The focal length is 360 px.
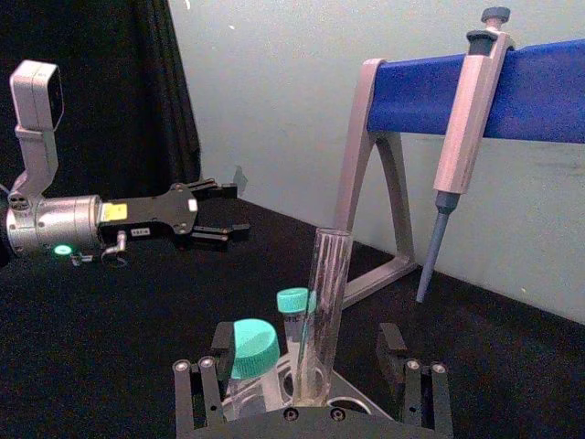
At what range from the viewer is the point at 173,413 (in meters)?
0.295

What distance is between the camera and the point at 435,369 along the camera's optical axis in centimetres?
13.4

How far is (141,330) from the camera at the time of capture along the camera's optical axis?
408mm

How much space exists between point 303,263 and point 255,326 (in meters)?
0.339

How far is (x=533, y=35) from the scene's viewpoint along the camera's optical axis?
34.6 centimetres

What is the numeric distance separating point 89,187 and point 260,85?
51.6 cm

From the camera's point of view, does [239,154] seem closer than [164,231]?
No

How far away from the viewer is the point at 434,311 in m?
0.410

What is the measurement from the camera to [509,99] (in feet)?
0.884

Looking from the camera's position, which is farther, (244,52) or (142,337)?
(244,52)

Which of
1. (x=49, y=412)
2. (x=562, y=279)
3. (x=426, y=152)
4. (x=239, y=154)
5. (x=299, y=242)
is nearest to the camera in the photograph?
(x=49, y=412)

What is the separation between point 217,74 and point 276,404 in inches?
30.98

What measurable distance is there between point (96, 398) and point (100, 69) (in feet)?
2.648

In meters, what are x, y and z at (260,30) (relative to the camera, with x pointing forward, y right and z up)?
(0.665, -0.056, 0.351)

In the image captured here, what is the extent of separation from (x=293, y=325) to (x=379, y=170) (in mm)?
364

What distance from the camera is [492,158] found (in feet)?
1.327

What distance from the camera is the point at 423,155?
0.472 metres

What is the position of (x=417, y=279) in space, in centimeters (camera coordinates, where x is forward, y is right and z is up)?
(47.9, 17.0, -8.0)

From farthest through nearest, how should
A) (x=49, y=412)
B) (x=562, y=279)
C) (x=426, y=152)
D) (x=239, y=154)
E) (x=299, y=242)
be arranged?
(x=239, y=154)
(x=299, y=242)
(x=426, y=152)
(x=562, y=279)
(x=49, y=412)

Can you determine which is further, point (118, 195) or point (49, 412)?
point (118, 195)

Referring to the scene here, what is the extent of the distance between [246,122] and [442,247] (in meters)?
0.497

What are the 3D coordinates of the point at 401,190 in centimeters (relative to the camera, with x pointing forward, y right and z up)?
(44.3, 13.8, 3.6)

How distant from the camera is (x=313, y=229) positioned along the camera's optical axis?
679mm
